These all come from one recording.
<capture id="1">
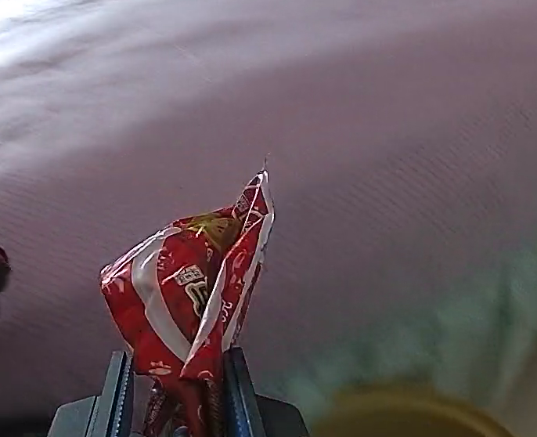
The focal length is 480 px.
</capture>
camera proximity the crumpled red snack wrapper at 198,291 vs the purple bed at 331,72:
The crumpled red snack wrapper.
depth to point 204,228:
0.14 metres.
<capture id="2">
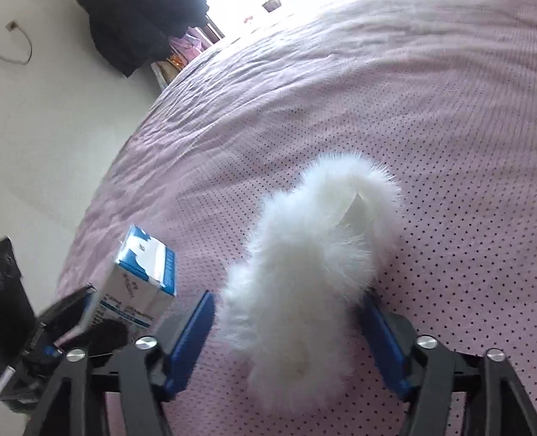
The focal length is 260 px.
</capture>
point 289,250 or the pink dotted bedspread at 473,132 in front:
Point 289,250.
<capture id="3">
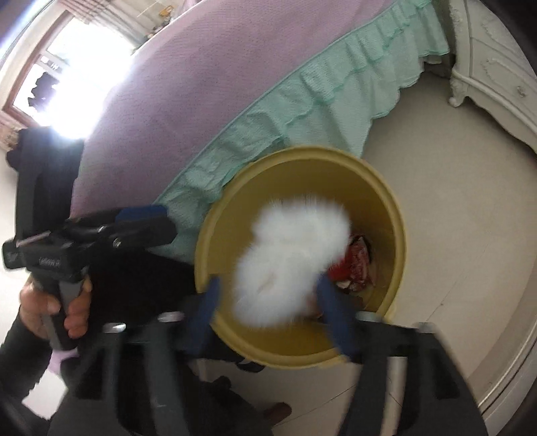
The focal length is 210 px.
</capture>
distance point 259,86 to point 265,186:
0.16 metres.
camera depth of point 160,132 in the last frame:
0.19 metres.
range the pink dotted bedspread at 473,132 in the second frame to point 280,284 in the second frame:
0.16 metres.
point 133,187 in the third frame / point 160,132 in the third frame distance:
0.08 metres.
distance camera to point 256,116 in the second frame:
0.27 metres.
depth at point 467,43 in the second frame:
0.17 metres.
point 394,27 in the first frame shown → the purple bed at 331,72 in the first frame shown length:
0.09 metres.
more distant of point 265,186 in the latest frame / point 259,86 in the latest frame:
Point 265,186 in the latest frame.
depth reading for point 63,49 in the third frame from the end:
0.48 metres.
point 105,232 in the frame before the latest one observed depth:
0.37 metres.
